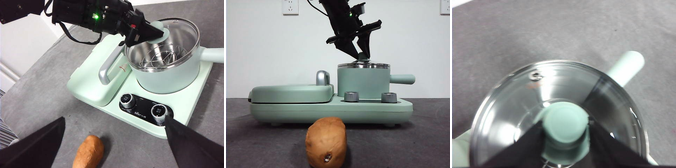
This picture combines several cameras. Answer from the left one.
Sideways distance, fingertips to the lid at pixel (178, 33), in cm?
right by 14.1 cm
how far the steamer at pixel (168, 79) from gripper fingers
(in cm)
22.8 cm
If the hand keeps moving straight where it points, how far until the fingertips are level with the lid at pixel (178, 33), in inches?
10.3 in
